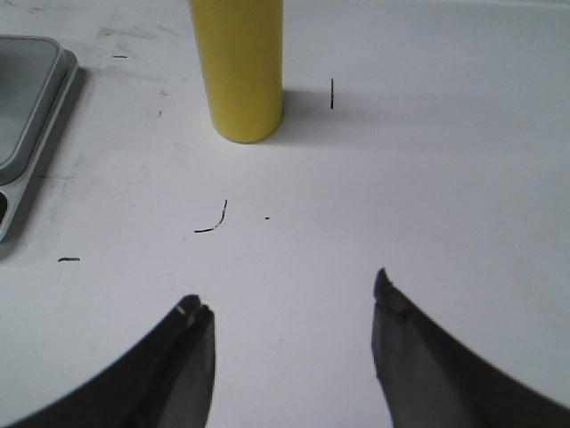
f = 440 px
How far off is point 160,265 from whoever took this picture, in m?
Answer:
Around 0.322 m.
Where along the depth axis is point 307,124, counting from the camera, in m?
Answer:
Approximately 0.391 m.
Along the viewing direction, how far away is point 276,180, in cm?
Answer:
The camera is 36.0 cm from point 276,180.
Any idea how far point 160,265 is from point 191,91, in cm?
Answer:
That's roughly 17.3 cm.
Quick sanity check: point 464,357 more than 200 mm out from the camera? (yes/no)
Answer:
No.
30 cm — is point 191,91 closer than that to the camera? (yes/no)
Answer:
No.
